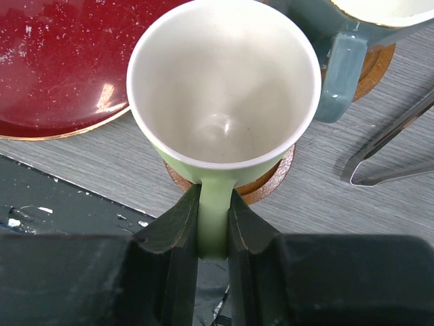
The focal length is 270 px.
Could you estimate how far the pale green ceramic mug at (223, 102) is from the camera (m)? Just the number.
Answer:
0.170
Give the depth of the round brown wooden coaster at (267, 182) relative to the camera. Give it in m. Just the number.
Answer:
0.214
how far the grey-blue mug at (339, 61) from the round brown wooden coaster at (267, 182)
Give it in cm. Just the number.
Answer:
11.9
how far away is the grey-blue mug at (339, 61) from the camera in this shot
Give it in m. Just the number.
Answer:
0.111
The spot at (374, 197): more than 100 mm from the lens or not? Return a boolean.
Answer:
True
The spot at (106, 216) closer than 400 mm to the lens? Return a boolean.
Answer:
True
